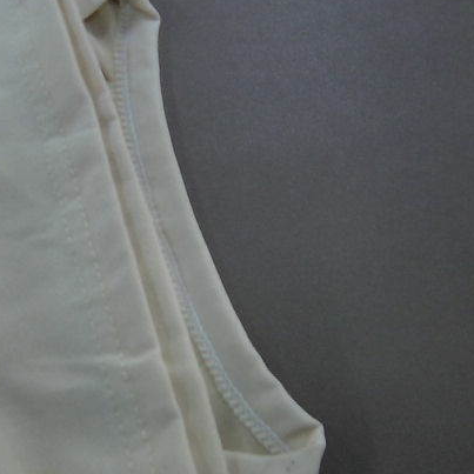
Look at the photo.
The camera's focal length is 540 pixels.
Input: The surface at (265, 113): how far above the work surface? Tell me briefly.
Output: Relative to the work surface, the height of the surface at (265, 113) is 0.000 meters.
